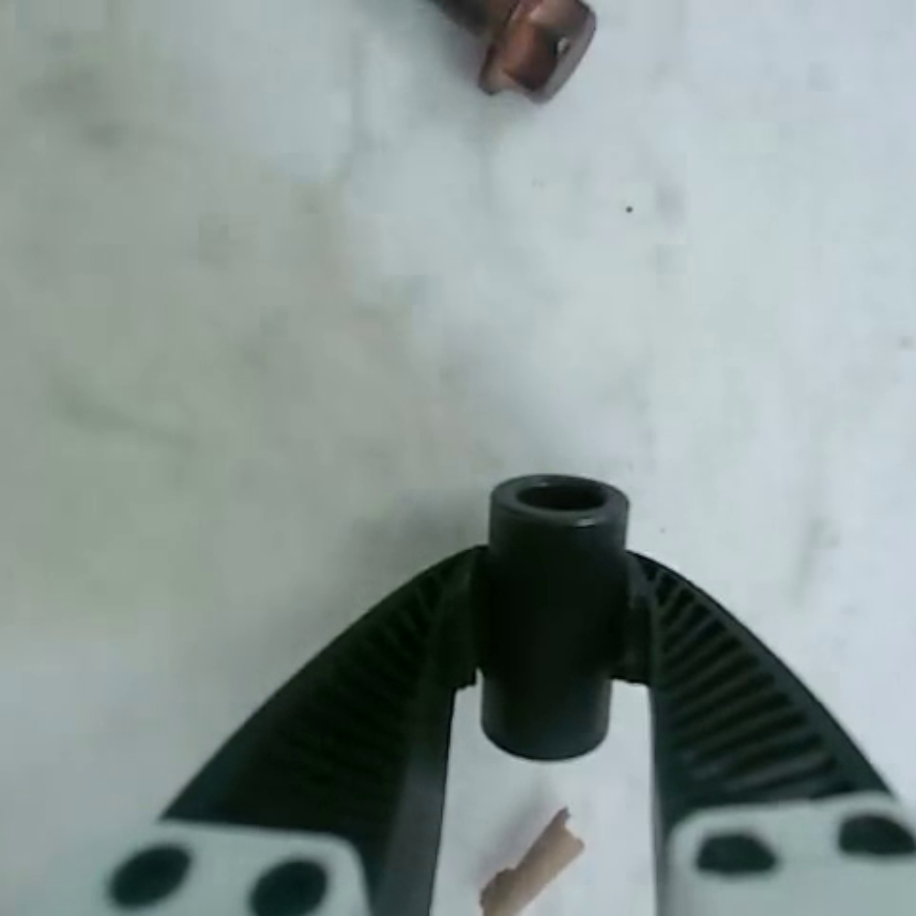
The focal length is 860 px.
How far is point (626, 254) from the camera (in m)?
0.142
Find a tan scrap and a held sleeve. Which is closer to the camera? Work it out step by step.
Tan scrap: pixel (535, 869), depth ≈ 13.9 cm
Held sleeve: pixel (554, 630), depth ≈ 11.5 cm
Depths: 11.5 < 13.9
Closer to the camera: held sleeve
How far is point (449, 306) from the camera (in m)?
0.138
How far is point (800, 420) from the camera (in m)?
0.148
